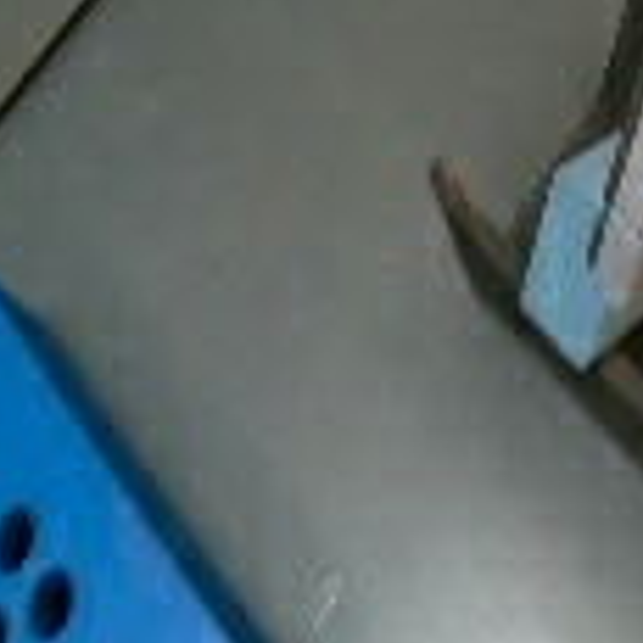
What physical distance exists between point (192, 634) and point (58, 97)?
0.254m

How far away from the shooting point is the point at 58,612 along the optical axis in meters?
0.328

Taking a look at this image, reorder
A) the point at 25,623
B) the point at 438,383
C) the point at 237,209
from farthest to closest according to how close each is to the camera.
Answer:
the point at 237,209 → the point at 438,383 → the point at 25,623

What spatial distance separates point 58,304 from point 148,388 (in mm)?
64

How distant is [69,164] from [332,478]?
7.64 inches

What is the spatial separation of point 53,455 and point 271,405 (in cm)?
8.5

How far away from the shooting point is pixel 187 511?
362 millimetres

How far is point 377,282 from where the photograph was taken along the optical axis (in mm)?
361

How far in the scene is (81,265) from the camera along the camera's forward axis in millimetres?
420

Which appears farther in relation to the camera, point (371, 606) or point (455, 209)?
point (371, 606)

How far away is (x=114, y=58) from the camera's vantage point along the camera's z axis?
453 mm

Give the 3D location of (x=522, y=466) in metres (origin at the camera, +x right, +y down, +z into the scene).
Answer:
(0.073, 0.039, 0.318)

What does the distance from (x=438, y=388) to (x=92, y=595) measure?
5.35 inches

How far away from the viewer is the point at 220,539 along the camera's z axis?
13.91 inches

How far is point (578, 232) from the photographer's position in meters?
0.238

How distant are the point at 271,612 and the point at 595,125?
188mm

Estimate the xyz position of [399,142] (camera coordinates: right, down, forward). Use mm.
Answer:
(34, -59, 377)

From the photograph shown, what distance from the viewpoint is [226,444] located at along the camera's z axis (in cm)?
36.5

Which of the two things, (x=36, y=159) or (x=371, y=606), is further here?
(x=36, y=159)

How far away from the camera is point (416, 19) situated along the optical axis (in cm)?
39.2

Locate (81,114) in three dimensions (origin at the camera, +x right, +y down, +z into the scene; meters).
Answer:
(-0.123, -0.080, 0.450)

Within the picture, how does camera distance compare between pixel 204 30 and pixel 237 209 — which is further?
pixel 204 30

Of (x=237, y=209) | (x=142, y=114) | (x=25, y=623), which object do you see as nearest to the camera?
(x=25, y=623)
